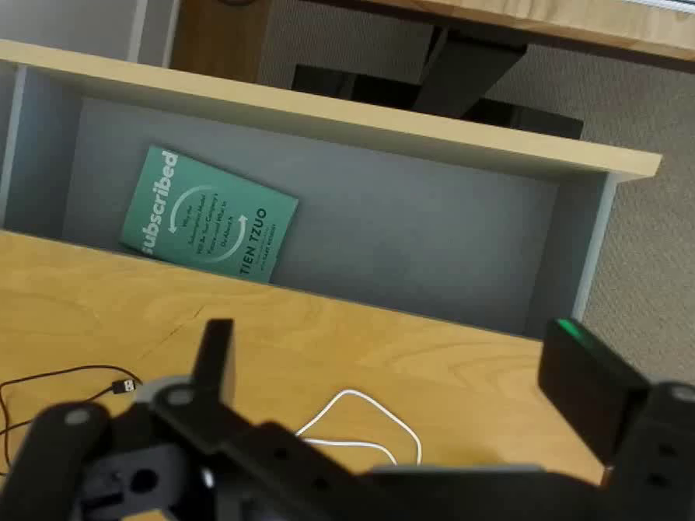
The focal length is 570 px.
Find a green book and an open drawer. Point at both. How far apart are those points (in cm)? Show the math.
Green book: pixel (212, 215), depth ≈ 84.1 cm
Open drawer: pixel (319, 108), depth ≈ 66.6 cm
Difference across the image ≈ 17.8 cm
Depth difference = 84.1 - 66.6 = 17.5 cm
Distance = √(difference across the image² + depth difference²) = √(17.8² + 17.5²) = 25.0 cm
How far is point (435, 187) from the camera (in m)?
0.82
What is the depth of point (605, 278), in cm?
128.8
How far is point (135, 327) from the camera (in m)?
0.67
